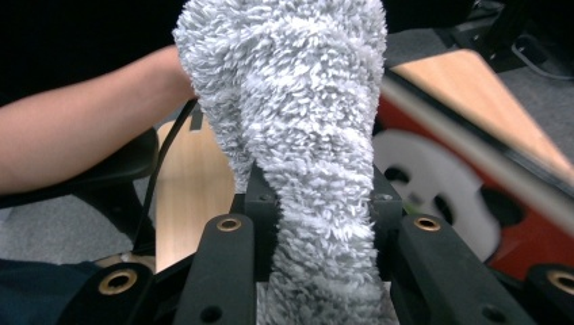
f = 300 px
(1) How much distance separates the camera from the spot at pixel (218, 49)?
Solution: 8 centimetres.
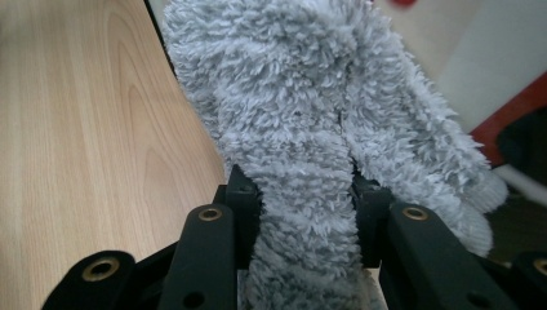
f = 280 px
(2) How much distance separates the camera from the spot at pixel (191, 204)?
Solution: 16 centimetres.
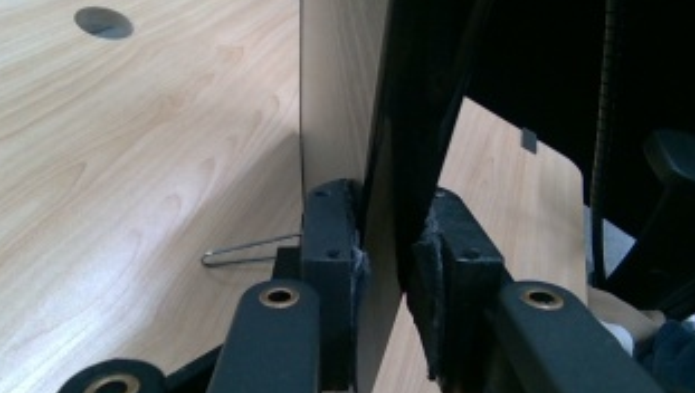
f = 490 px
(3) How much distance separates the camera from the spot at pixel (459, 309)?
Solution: 8 centimetres.
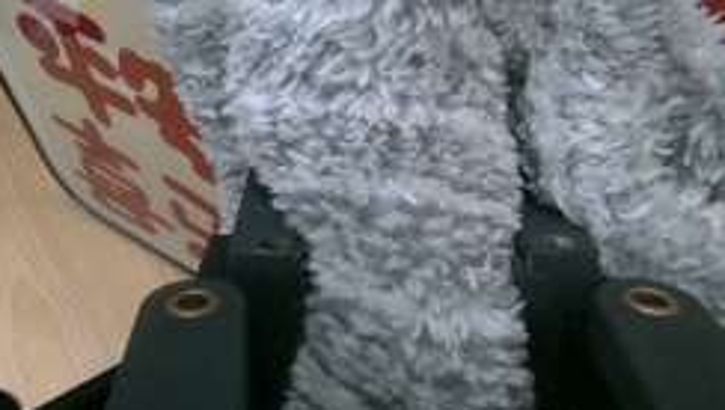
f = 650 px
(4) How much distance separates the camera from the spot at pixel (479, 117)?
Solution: 8 centimetres.
